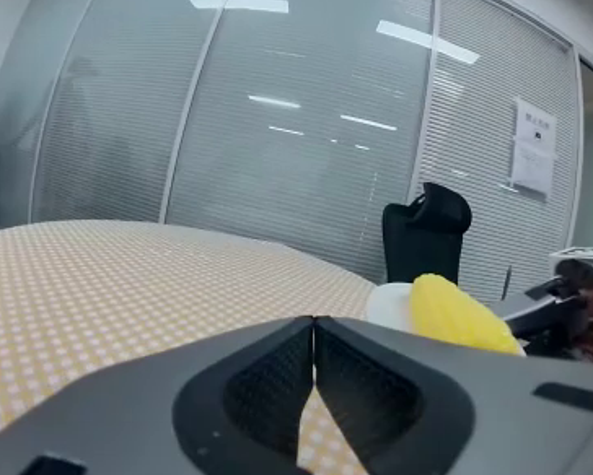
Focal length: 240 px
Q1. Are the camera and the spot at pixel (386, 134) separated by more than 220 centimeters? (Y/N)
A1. N

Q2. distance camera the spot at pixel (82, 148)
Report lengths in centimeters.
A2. About 105.5 centimeters

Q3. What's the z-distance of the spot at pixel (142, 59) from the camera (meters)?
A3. About 0.963 meters

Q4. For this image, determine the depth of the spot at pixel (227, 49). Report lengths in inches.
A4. About 37.2 inches

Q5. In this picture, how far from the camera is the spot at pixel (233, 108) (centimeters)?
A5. About 99.2 centimeters

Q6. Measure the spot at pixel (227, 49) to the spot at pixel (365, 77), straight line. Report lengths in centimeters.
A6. About 67.9 centimeters

